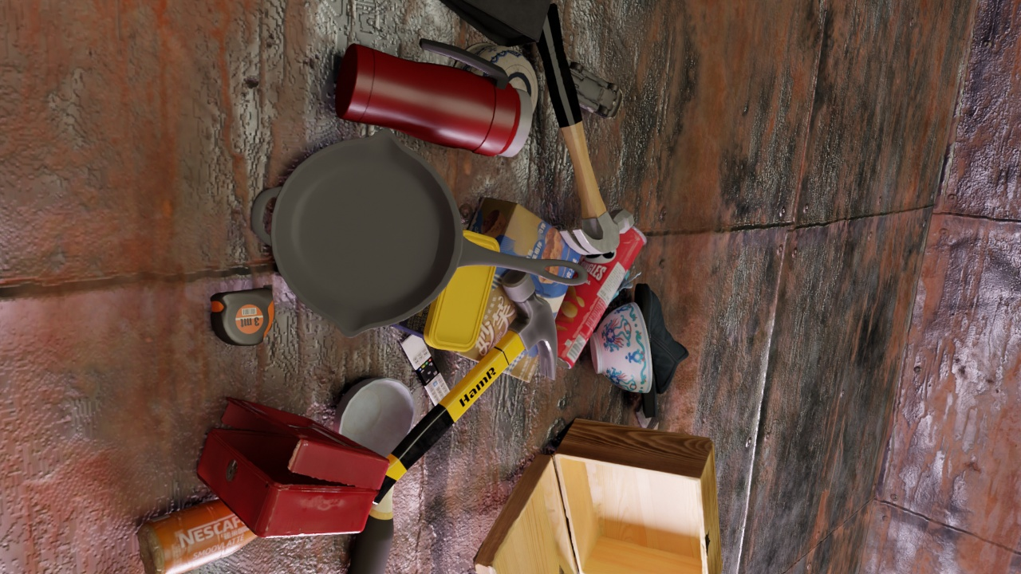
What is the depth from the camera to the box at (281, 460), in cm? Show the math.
Edges: (203, 445), (369, 512)
Physical span across the view ≈ 18.1 cm
Span in the image = √((369 − 203)² + (512 − 445)²) = 179 px
Focal length ≈ 730 px
Distance from the camera = focal length × physical span / span in the image = 730 × 18.1 / 179 = 73.8 cm
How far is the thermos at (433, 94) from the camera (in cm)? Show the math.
Edges: (337, 77), (531, 125)
Physical span across the view ≈ 21.2 cm
Span in the image = √((531 − 337)² + (125 − 77)²) = 200 px
Distance from the camera = focal length × physical span / span in the image = 730 × 21.2 / 200 = 77.4 cm
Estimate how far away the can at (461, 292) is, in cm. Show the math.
Edges: (491, 237), (440, 349)
Physical span across the view ≈ 14.5 cm
Span in the image = √((491 − 440)² + (349 − 237)²) = 123 px
Distance from the camera = focal length × physical span / span in the image = 730 × 14.5 / 123 = 86.1 cm
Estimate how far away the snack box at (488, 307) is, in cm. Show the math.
Edges: (530, 211), (472, 360)
Physical span across the view ≈ 21.2 cm
Span in the image = √((530 − 472)² + (360 − 211)²) = 160 px
Distance from the camera = focal length × physical span / span in the image = 730 × 21.2 / 160 = 96.7 cm
